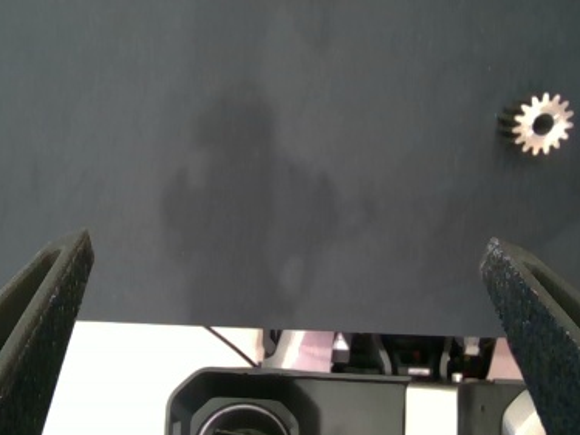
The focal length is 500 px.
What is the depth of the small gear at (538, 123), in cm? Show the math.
True span ≈ 3.5 cm
Edges: (529, 104), (550, 147)
Span in pixels = √((550 − 529)² + (147 − 104)²) = 48 px
Depth = focal length × true span ÷ span in pixels = 500 × 3.5 ÷ 48 = 36.5 cm
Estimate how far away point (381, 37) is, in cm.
35.7
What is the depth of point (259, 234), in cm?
40.6
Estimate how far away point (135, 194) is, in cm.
39.5
